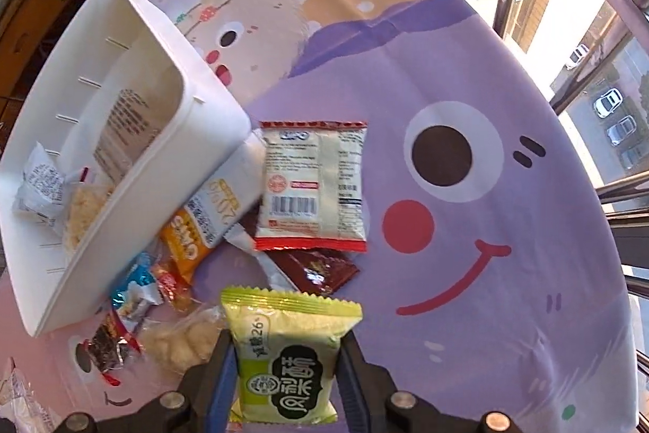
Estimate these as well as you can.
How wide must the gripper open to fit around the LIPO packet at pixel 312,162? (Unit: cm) 6.0 cm
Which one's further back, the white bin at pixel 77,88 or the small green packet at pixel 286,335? the white bin
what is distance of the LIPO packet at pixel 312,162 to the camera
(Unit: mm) 193 mm
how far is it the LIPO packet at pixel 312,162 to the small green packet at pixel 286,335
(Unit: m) 0.120 m
